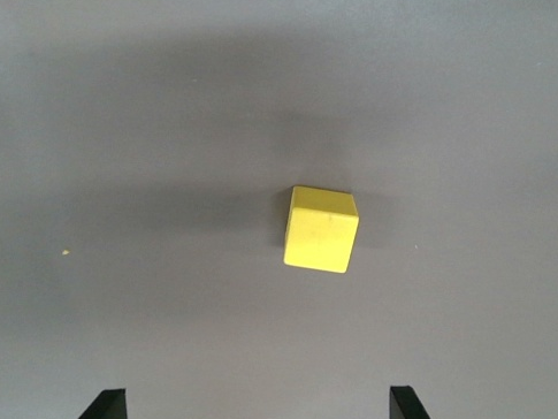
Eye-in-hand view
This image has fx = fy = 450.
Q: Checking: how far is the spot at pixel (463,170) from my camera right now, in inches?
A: Close to 14.2 in.
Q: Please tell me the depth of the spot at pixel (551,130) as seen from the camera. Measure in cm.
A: About 34.4 cm.
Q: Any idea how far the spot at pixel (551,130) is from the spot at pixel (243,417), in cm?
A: Straight line: 40.7 cm.
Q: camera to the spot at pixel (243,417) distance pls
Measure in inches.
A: 18.8 in.
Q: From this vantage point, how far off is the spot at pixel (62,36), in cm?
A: The camera is 33.7 cm from the spot at pixel (62,36).
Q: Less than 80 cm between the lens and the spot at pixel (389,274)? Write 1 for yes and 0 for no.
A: 1
